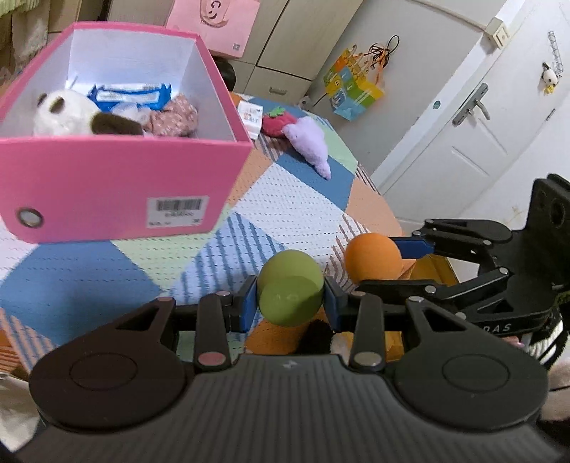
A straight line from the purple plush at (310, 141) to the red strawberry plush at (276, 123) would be 6.6 centimeters long.
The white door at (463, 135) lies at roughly 89.8 centimeters from the camera.
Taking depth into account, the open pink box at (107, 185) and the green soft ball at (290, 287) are 13.4 centimeters apart.
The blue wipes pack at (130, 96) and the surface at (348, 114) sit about 88.9 centimeters from each other.
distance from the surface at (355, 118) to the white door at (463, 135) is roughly 48.1 centimeters
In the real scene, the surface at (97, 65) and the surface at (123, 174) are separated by 29.1 centimeters, point to point.
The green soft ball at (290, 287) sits 13.5 centimeters from the camera.
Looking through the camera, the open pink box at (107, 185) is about 14.5 centimeters away.
